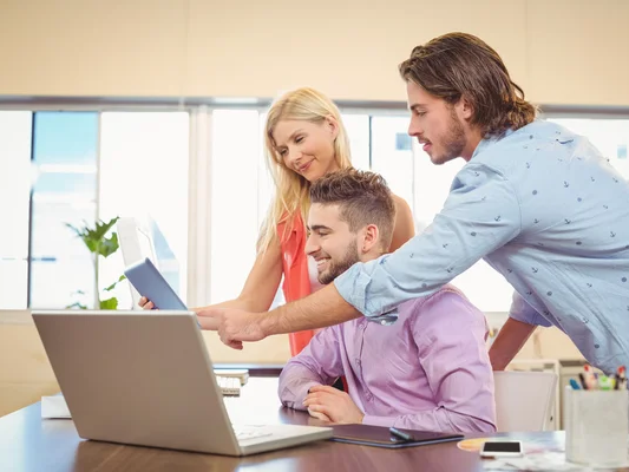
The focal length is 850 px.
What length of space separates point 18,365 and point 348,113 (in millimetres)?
2369

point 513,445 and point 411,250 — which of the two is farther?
point 411,250

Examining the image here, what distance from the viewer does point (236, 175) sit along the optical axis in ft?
16.1

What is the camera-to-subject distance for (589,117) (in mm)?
5067

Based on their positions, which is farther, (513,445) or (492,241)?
(492,241)

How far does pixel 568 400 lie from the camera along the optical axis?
102 cm

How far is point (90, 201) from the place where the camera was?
4930mm

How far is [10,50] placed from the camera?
4.88 m

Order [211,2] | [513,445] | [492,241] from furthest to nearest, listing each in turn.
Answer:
[211,2]
[492,241]
[513,445]

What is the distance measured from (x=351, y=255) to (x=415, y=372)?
0.35 metres

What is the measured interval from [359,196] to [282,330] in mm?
432

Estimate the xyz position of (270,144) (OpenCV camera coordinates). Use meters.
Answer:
(-0.13, -0.27, 2.49)

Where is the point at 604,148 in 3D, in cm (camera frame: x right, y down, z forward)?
(172, -52, 504)

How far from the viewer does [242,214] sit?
192 inches

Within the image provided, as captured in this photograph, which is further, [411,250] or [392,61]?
[392,61]

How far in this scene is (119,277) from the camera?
4.76m

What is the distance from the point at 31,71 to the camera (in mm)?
4871

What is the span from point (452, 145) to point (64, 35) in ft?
12.2

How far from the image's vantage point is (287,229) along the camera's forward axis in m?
2.52

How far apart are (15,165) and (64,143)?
309 mm

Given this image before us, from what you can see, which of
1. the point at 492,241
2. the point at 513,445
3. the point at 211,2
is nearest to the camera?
the point at 513,445

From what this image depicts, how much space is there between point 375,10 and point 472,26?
1.86 ft

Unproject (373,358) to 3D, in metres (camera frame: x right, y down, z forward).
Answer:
(0.12, 0.24, 1.68)
